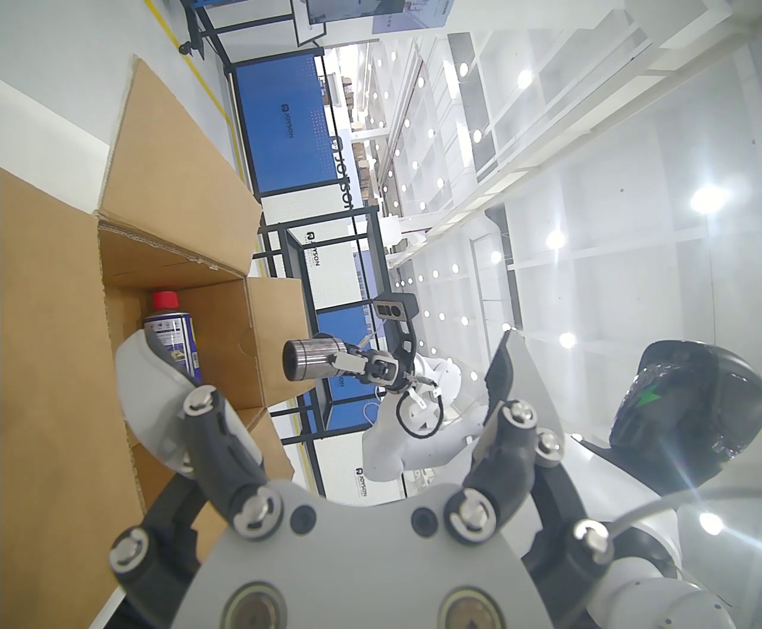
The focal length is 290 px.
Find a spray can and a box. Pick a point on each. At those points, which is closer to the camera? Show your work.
Spray can: at (173, 326), depth: about 41.7 cm
Box: at (175, 221), depth: about 26.7 cm
Compare the depths: 26.7 < 41.7
Closer: box
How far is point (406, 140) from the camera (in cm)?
595.3
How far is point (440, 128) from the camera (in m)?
5.106
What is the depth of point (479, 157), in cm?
488.9
